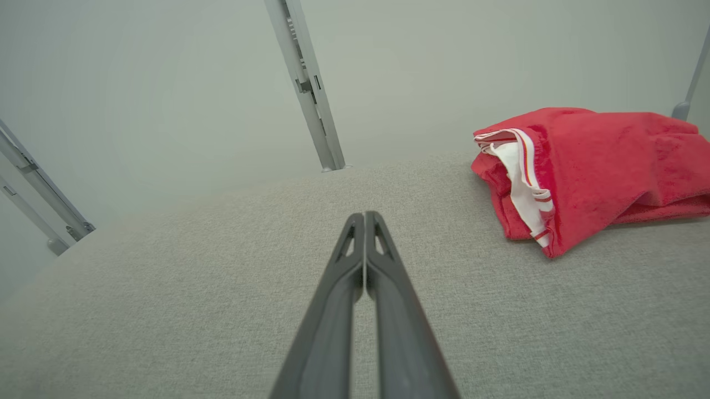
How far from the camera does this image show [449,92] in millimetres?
690

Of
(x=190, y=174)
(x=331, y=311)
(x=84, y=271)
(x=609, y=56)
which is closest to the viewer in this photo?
(x=331, y=311)

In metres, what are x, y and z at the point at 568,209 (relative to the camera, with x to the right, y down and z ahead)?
(0.188, 0.009, 0.236)

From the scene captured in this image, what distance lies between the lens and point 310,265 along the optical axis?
0.982 feet

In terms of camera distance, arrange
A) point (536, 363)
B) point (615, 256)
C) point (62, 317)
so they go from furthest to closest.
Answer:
point (62, 317), point (615, 256), point (536, 363)

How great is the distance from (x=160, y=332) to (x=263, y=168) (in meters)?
0.647

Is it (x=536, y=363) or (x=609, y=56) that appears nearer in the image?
(x=536, y=363)

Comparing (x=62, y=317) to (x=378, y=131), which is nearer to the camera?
(x=62, y=317)

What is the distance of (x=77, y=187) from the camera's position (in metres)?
0.953

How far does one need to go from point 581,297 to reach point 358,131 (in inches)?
25.39

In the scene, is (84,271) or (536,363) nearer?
(536,363)

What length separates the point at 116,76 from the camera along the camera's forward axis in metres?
0.739

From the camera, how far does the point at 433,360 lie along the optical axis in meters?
0.055

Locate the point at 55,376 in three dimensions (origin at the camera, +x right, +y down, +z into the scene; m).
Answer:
(-0.314, 0.186, 0.264)

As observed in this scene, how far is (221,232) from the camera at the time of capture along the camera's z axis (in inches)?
15.81

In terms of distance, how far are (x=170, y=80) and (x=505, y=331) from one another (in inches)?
36.45

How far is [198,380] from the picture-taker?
0.741 ft

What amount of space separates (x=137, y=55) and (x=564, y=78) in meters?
1.099

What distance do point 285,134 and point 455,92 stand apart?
0.479 metres

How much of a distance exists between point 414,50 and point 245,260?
59.8 centimetres

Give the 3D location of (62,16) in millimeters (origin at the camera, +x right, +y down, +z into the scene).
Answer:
(-762, -479, 657)

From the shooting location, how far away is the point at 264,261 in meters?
0.322

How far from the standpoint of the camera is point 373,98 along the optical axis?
2.348 ft
